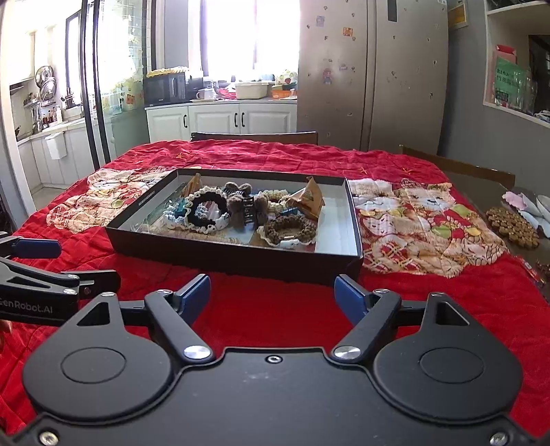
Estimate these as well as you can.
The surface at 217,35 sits 76.6 inches from the camera.
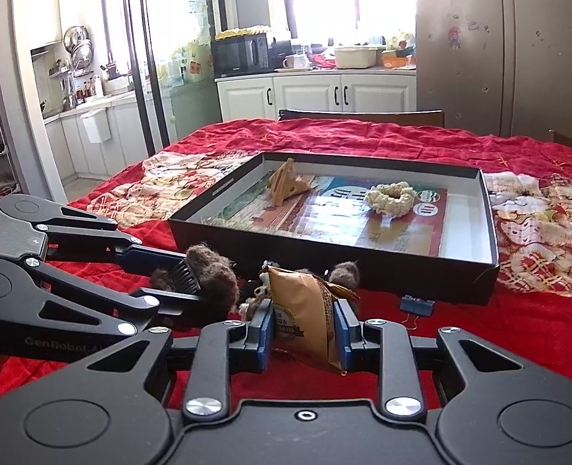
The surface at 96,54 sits 123.1 inches from the camera.
